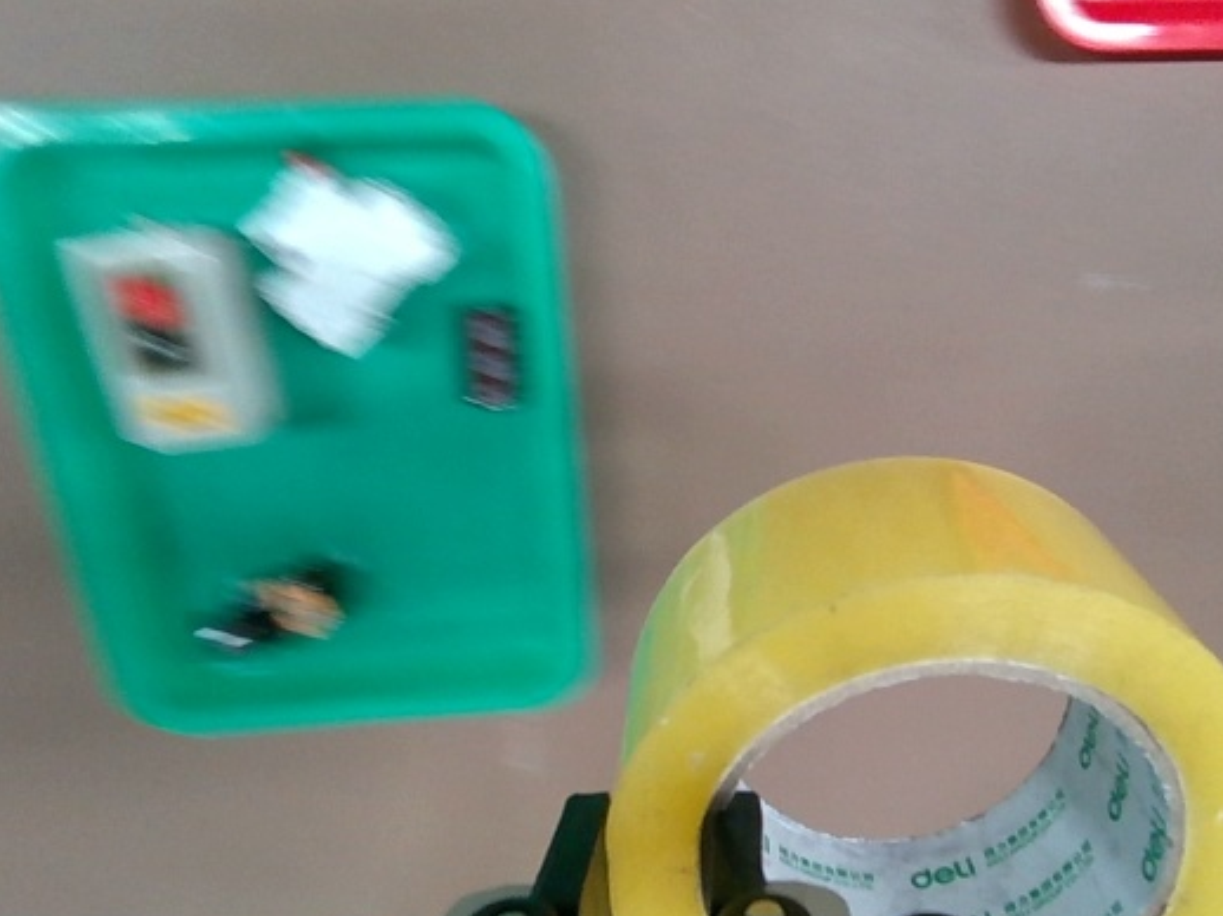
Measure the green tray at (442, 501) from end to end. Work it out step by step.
Physical size: about 33.6 cm
Endpoints: (255, 107), (308, 723)
Size in pixels = sqrt((308 - 255)^2 + (723 - 107)^2) = 618 px
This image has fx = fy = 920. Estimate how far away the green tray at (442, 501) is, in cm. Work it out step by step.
Distance from the camera = focal length * physical size / size in pixels = 920 * 33.6 / 618 = 50.0 cm
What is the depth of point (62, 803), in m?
0.57
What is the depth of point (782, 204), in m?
0.48
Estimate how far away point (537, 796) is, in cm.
60.2
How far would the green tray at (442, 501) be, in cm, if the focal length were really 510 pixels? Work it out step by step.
Distance from the camera = focal length * physical size / size in pixels = 510 * 33.6 / 618 = 27.7 cm
